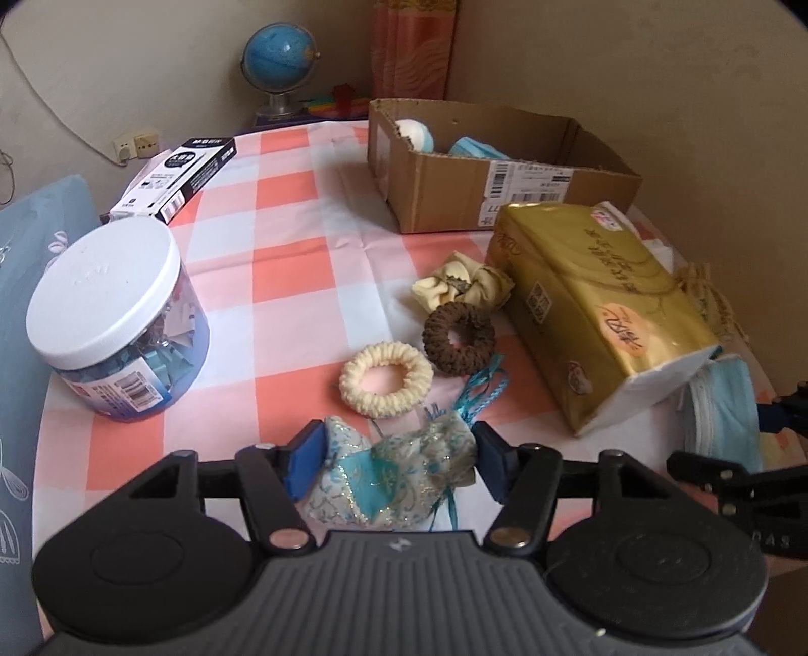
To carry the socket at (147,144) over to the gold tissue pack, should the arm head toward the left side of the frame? no
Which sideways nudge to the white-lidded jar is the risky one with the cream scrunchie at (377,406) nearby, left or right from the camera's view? right
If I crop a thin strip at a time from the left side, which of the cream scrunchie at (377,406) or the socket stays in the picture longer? the cream scrunchie
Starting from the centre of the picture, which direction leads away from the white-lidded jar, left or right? right
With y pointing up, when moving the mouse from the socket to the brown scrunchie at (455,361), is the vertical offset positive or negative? negative
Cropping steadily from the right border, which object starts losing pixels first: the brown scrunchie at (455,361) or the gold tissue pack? the gold tissue pack
